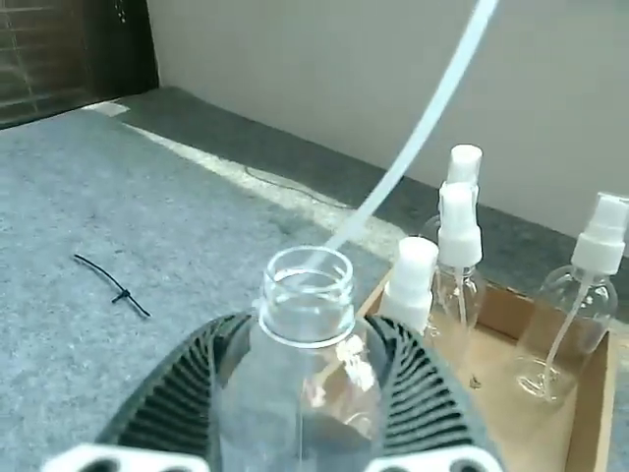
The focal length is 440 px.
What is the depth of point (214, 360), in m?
0.102
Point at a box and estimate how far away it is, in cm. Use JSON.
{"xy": [571, 442], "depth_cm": 26.8}
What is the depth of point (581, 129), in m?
0.402
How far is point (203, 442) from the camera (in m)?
0.082
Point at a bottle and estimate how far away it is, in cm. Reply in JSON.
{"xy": [407, 295], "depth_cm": 19.0}
